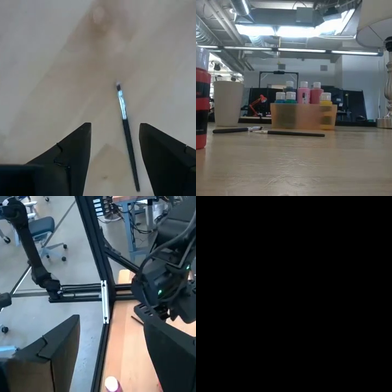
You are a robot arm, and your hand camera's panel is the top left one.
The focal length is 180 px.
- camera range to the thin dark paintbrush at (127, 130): 19.2 cm
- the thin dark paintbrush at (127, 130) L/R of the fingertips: right
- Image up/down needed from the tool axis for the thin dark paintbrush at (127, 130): down
